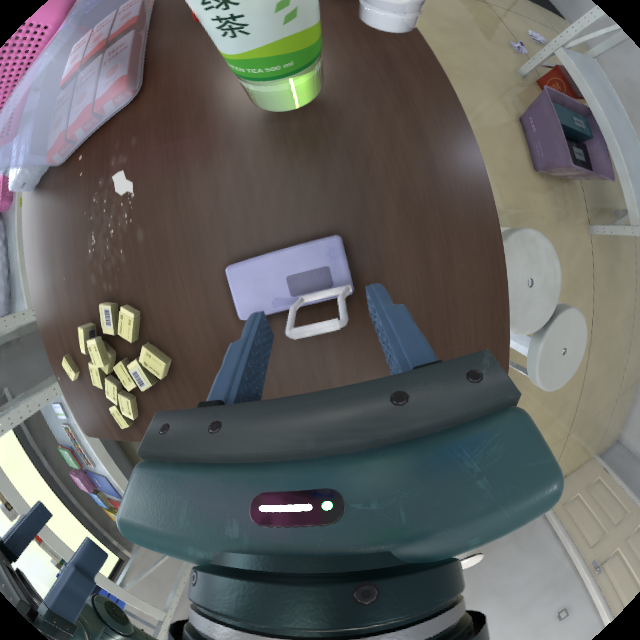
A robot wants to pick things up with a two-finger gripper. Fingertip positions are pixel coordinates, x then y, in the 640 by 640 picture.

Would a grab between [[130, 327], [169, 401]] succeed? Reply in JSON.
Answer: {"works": false, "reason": "blocked"}

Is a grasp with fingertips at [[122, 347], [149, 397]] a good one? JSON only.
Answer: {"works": true}

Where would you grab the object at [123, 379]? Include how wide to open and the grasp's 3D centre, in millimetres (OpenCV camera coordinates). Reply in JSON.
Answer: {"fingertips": [[132, 347], [160, 392]], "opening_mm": 53, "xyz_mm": [-175, 51, 210]}

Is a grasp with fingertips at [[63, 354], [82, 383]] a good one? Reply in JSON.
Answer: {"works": true}

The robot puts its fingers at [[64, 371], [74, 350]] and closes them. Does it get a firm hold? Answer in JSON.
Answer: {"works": true}

